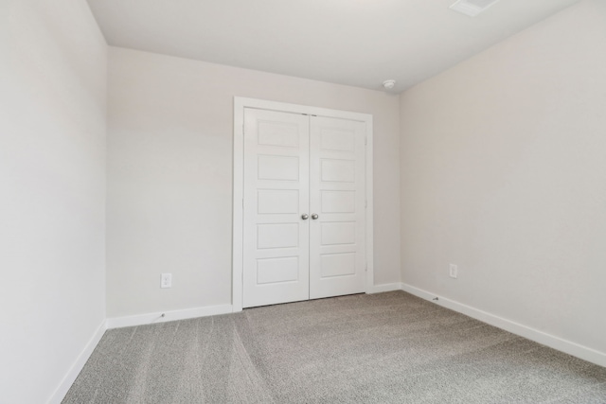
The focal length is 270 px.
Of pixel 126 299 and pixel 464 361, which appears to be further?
pixel 126 299

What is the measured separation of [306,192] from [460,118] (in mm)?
1690

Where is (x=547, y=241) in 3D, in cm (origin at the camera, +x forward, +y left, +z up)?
(194, -179, -29)

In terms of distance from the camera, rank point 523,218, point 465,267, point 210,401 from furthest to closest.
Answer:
1. point 465,267
2. point 523,218
3. point 210,401

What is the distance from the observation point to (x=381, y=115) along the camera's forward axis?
3285 mm

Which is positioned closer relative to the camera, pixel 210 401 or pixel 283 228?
pixel 210 401

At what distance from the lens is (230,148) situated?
2629 millimetres

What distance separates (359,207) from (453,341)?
157 cm

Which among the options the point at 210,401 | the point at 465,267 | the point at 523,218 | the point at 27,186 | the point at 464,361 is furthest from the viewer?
the point at 465,267

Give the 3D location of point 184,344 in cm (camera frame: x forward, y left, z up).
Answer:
(197, 88, -106)

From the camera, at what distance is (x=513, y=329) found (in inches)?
84.3

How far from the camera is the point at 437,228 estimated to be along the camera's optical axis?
2834 millimetres

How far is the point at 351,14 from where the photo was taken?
1.93 metres

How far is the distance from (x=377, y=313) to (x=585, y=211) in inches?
68.0

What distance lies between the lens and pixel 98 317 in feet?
6.70

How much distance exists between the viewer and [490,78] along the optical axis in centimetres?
231

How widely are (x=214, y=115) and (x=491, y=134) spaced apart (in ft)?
8.30

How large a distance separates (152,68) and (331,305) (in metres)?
2.86

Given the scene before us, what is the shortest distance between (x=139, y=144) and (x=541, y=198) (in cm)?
328

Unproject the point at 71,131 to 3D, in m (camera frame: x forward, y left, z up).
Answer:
(1.57, 1.37, 0.41)

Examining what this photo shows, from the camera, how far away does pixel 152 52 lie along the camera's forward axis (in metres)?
2.41

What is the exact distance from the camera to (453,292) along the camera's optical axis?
266cm
